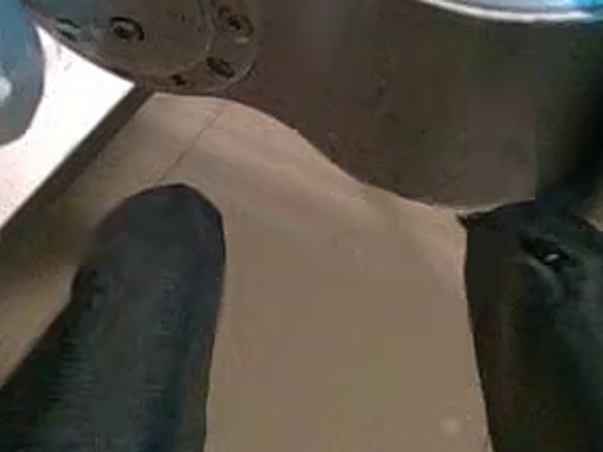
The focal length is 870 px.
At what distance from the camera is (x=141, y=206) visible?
0.323 feet

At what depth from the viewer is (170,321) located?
0.071 meters

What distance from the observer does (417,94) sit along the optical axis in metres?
0.110

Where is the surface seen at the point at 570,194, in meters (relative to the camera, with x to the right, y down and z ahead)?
(0.036, -0.004, 0.116)

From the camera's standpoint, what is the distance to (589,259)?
8.7 cm

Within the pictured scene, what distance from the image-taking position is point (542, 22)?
0.311ft

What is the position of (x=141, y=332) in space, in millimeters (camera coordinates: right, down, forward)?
(-13, 9, 69)

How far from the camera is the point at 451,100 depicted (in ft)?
0.354

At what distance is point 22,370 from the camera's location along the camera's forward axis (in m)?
0.070

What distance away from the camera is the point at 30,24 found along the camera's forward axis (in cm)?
13.6

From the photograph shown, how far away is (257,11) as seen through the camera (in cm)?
11.7

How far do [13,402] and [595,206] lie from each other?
0.077 m

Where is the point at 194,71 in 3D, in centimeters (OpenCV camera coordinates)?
(-1.7, -2.5, 13.6)
